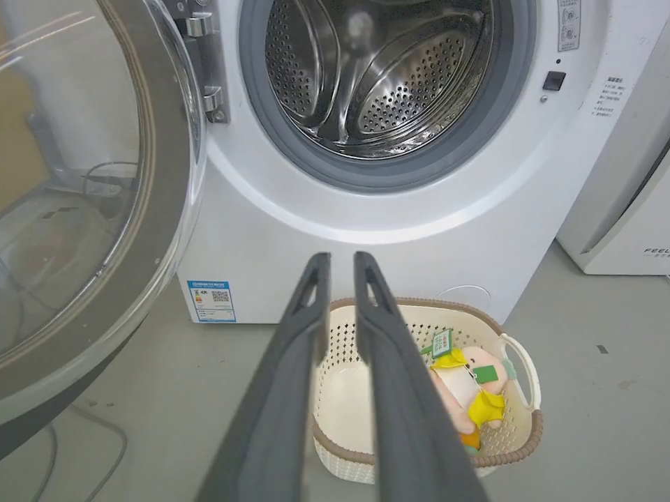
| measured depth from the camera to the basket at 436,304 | 0.553 metres |
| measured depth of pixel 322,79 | 0.742 metres |
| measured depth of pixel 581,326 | 0.724 metres |
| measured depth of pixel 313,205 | 0.509 metres |
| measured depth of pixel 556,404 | 0.586 metres |
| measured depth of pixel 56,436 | 0.520 metres |
